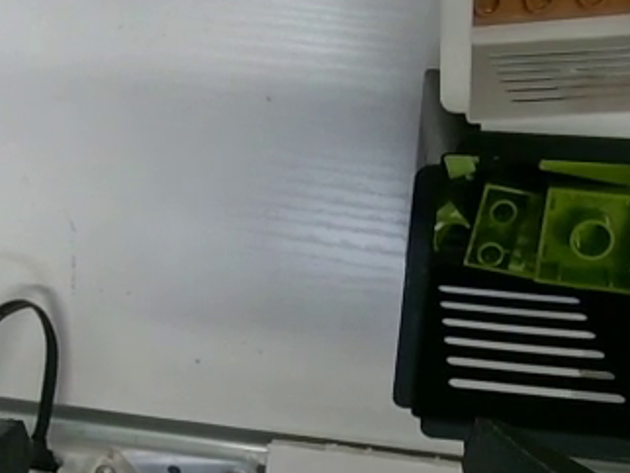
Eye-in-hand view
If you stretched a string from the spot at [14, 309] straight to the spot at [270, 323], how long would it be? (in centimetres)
About 10.7 centimetres.
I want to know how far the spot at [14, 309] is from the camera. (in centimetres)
About 30.9 centimetres.
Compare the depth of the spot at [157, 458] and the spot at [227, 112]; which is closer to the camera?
The spot at [227, 112].
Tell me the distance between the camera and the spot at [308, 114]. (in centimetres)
About 29.2 centimetres.
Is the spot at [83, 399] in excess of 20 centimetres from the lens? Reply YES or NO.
YES.
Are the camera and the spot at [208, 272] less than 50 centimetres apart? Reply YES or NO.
YES.
